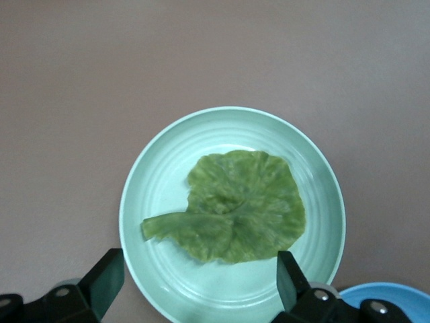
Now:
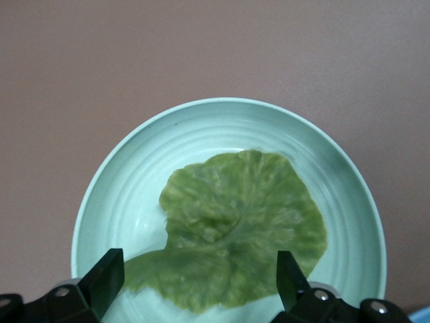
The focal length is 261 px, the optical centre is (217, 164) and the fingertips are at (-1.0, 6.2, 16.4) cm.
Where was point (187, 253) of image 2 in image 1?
[203, 217]
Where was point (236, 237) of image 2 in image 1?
[240, 213]
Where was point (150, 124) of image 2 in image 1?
[190, 118]
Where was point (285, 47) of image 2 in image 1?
[300, 75]
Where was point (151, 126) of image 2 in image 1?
[191, 119]
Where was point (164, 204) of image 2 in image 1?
[190, 179]
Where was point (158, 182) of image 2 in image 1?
[187, 162]
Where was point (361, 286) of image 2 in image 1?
[323, 263]
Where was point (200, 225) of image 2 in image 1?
[214, 200]
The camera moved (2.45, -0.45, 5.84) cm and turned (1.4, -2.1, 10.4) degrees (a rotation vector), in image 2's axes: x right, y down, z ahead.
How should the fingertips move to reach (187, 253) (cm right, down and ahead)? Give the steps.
In image 1: (203, 217)
Lens distortion: small
Corrected for the turn = (203, 217) rotated by (-1.4, 2.1, -10.4) degrees = (223, 224)
Parallax in x = 223 − 187 = 36 px
Pixels from centre = 223 − 217 = 6 px
Depth = (focal length × move right − pixels from centre × move ahead) / parallax = (261 × 2.45 − 6 × 5.84) / 36 = (639.45 − 35.04) / 36 = 604.41 / 36 = 16.8 cm
Right of the camera = (x − centre x) × depth / focal length = (187 − 217) × 16.8 / 261 = -1.9 cm
Down from the camera = (y − centre y) × depth / focal length = (253 − 164) × 16.8 / 261 = 5.7 cm
From the fingertips = (right, down, depth) − fingertips = (-1.9, 5.7, 16.8) − (-1.0, 6.2, 16.4) = (-0.9, -0.5, 0.4) cm
Between the fingers? yes
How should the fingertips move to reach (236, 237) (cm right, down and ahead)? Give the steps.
In image 1: (240, 213)
Lens distortion: small
Corrected for the turn = (240, 213) rotated by (-1.4, 2.1, -10.4) degrees = (259, 214)
Parallax in x = 259 − 236 = 23 px
Pixels from centre = 259 − 217 = 42 px
Depth = (focal length × move right − pixels from centre × move ahead) / parallax = (261 × 2.45 − 42 × 5.84) / 23 = (639.45 − 245.28) / 23 = 394.17 / 23 = 17.1 cm
Right of the camera = (x − centre x) × depth / focal length = (236 − 217) × 17.1 / 261 = 1.2 cm
Down from the camera = (y − centre y) × depth / focal length = (237 − 164) × 17.1 / 261 = 4.8 cm
From the fingertips = (right, down, depth) − fingertips = (1.2, 4.8, 17.1) − (-1.0, 6.2, 16.4) = (2.2, -1.4, 0.7) cm
Between the fingers? maybe
